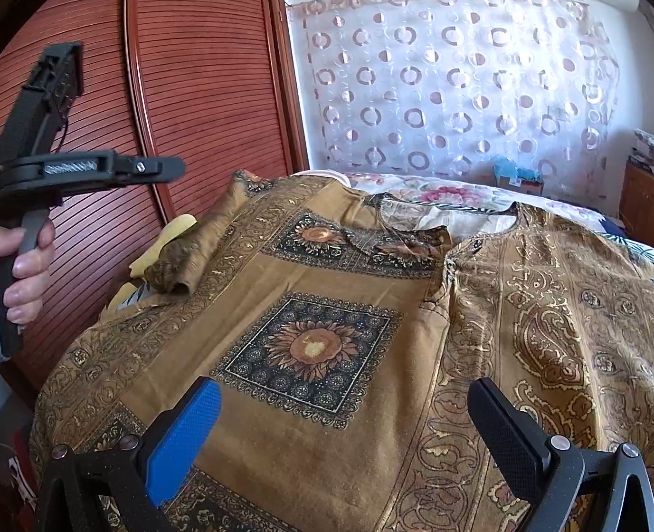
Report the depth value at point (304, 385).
In camera coordinates, point (304, 385) has a depth of 15.5 cm.
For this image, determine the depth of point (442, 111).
Relative to the camera, point (442, 111) sits at a depth of 160.6 cm.
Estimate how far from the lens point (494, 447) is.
From where the picture was taken, point (494, 447) is about 6.9 cm away.
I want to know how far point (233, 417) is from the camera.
The distance between the camera and point (233, 417) comes out to 14.5 cm.
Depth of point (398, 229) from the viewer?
Point (398, 229) sits 29.9 cm from the camera.
